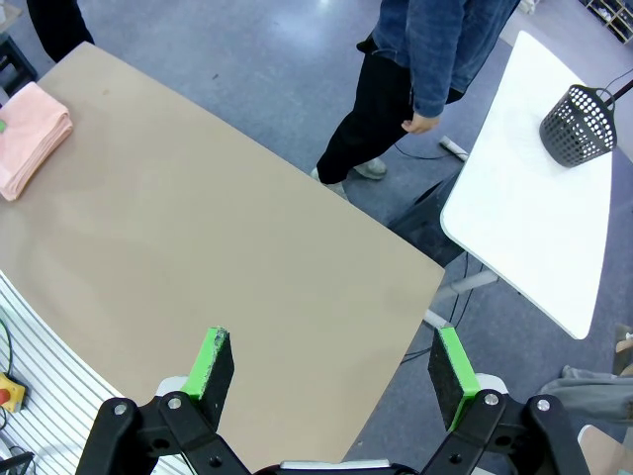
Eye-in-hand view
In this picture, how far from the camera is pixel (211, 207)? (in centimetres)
71.9 centimetres.
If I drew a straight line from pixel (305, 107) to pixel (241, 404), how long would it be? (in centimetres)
167.2 centimetres.
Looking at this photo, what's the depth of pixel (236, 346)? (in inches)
25.6 inches.
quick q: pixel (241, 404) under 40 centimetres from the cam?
No.
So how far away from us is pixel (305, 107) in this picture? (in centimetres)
190.4 centimetres.
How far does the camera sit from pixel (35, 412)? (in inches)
24.6 inches.
